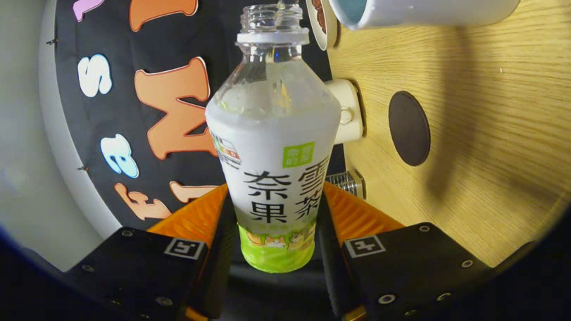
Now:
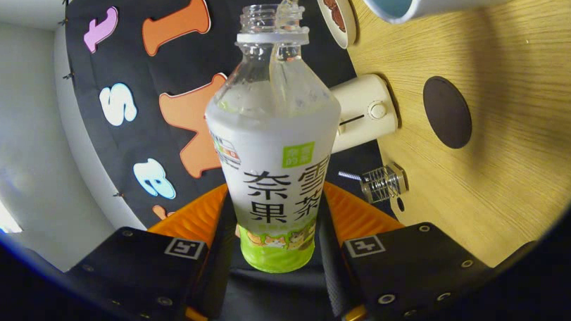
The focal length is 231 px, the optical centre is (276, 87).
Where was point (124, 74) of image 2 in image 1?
[106, 46]
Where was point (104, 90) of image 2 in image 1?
[83, 59]
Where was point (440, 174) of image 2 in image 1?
[395, 187]
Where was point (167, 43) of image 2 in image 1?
[151, 20]
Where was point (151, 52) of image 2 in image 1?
[134, 28]
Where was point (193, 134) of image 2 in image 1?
[163, 114]
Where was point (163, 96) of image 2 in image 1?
[139, 72]
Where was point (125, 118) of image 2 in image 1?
[99, 90]
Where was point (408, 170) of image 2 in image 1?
[367, 179]
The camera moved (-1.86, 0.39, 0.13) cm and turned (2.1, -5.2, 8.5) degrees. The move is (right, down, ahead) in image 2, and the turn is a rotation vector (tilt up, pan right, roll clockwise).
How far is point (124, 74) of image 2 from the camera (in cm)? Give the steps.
Match in image 1: (106, 46)
Lens distortion: too large to triangulate
Depth by eye ≈ 80.2 cm
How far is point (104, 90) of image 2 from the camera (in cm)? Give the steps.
Match in image 1: (83, 59)
Lens distortion: too large to triangulate
Depth by eye ≈ 84.4 cm
